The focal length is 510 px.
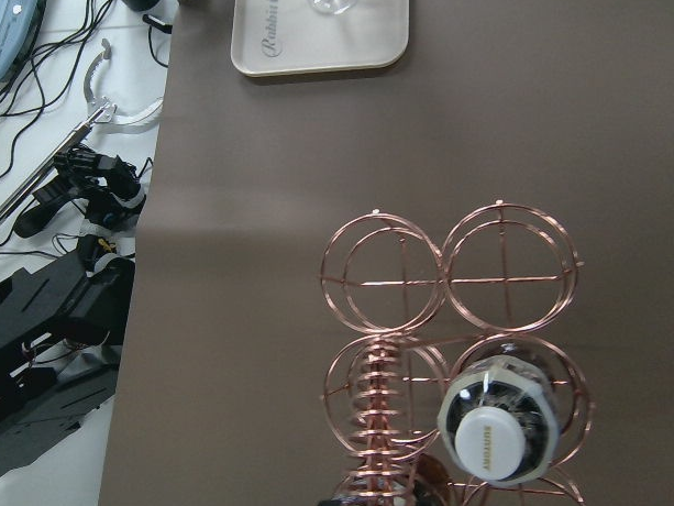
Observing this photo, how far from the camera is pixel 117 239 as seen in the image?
753mm

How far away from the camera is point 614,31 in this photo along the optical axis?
0.541 metres

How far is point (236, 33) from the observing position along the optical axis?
64.8cm

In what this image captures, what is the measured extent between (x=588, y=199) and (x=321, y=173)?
28.4cm

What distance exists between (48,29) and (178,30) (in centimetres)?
35.2

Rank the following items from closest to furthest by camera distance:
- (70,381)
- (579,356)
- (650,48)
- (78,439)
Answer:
(579,356) → (650,48) → (70,381) → (78,439)

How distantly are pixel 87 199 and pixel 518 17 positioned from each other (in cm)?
63.9

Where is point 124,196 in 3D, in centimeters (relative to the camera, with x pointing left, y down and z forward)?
(28.9, -7.7, 69.9)

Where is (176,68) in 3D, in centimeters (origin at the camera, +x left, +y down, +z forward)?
(20.7, -23.8, 66.4)

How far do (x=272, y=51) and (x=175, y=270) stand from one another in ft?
0.960

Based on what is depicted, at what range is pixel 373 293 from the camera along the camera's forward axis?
54.8 centimetres

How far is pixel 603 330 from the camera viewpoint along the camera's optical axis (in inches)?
19.25

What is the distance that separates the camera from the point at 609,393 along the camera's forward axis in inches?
18.80

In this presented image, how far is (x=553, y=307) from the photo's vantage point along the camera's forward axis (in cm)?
50.1

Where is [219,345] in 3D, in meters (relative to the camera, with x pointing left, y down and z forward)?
(0.133, 0.105, 0.578)

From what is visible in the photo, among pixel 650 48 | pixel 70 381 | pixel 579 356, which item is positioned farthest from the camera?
pixel 70 381

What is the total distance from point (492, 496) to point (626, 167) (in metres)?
0.350

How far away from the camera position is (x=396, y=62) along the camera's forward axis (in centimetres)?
59.3

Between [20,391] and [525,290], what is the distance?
639 millimetres

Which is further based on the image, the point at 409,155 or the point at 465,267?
the point at 409,155

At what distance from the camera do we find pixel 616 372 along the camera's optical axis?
18.87 inches

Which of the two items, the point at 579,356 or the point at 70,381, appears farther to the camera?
the point at 70,381

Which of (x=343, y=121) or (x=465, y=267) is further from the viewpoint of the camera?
(x=343, y=121)
